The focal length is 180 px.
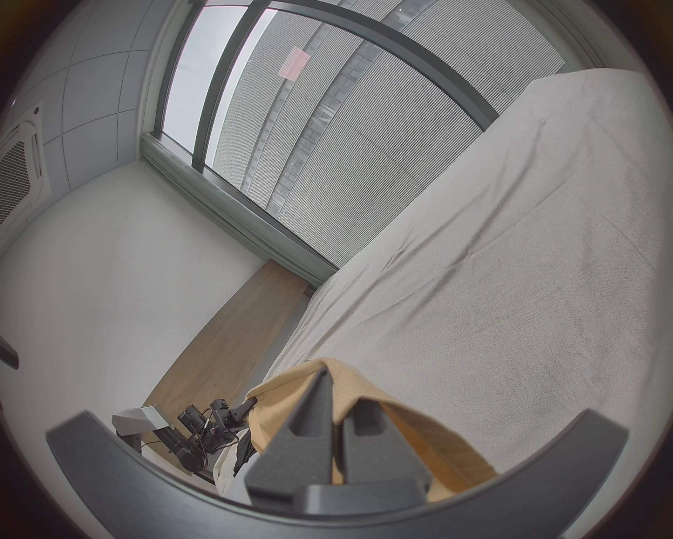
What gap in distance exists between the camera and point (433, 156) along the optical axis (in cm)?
83.1

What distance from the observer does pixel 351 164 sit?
100.8 cm

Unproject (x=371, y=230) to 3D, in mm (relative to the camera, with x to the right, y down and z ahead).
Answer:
(240, -268, 1208)

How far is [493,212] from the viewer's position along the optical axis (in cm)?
28.5

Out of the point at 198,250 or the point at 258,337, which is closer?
the point at 258,337

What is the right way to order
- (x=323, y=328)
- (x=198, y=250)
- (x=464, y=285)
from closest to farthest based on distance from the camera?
(x=464, y=285) < (x=323, y=328) < (x=198, y=250)

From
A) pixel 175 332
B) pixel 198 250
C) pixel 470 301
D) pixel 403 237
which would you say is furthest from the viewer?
pixel 198 250

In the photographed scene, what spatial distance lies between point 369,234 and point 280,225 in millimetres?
729

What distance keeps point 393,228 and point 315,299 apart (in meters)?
0.71

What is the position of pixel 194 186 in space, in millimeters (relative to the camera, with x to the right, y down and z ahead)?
(-1181, -700, 1193)

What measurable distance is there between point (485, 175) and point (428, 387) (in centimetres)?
53.5

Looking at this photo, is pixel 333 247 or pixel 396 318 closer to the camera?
pixel 396 318

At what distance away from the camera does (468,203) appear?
384 millimetres

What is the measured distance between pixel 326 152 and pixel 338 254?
73.2 centimetres

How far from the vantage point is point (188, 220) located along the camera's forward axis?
4.213 feet

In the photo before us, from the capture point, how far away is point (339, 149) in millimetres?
978

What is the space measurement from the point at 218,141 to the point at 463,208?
1756mm

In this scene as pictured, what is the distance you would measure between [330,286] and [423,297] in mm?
833

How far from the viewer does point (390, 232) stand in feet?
2.75

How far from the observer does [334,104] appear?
82.3 cm

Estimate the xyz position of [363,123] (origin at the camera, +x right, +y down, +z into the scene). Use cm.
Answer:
(15.6, -82.8, 84.8)

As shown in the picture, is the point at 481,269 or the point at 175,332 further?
the point at 175,332

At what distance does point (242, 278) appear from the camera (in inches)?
52.00
